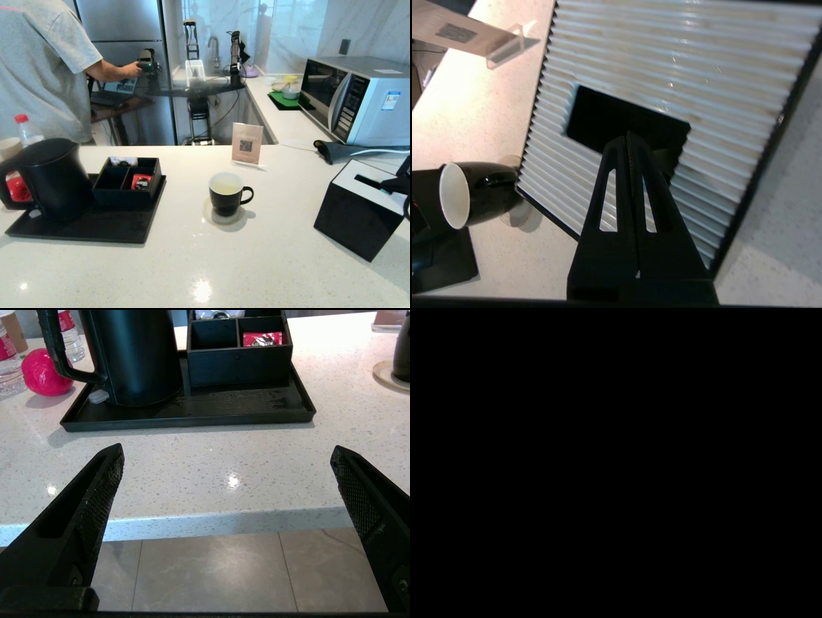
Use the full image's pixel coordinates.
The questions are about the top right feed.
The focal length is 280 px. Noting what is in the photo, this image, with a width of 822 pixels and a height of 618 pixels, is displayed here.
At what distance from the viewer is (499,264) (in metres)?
0.477

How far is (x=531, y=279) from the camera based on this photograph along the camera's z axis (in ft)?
1.395

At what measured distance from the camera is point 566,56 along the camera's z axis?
0.155 meters

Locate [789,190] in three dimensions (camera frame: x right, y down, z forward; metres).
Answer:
(0.137, 0.029, 0.225)

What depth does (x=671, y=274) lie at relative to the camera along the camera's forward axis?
0.069m

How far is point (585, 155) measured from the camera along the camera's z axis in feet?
0.485

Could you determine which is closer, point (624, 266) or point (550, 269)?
point (624, 266)

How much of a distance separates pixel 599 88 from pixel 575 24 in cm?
3.9

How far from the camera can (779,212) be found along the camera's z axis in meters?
0.230

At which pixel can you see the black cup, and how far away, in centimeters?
(474,193), 34.6 centimeters

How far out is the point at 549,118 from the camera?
164mm

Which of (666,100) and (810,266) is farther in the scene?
(810,266)

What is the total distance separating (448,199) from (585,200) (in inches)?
12.92

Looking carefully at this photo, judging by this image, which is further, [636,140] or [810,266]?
[810,266]

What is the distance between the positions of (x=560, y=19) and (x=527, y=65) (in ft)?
0.915

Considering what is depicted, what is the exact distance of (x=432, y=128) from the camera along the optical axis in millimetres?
624

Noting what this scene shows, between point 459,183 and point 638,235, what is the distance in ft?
1.212

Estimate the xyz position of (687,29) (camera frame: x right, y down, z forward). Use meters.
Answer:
(0.028, -0.050, 0.112)
